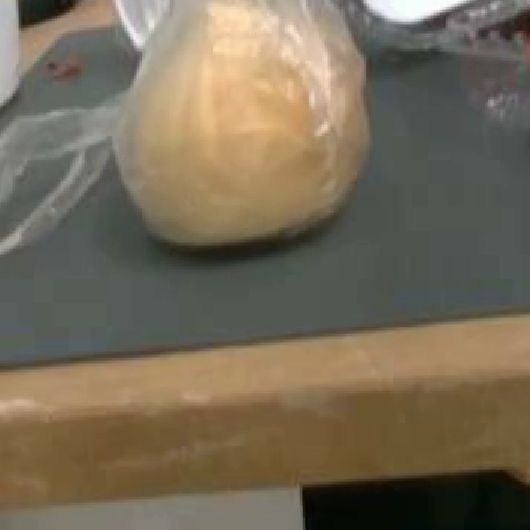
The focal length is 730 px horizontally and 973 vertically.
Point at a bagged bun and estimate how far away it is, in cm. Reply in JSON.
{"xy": [241, 141], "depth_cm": 21.3}
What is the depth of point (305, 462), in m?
0.181
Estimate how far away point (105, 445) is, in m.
0.184
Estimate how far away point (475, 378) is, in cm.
17.2
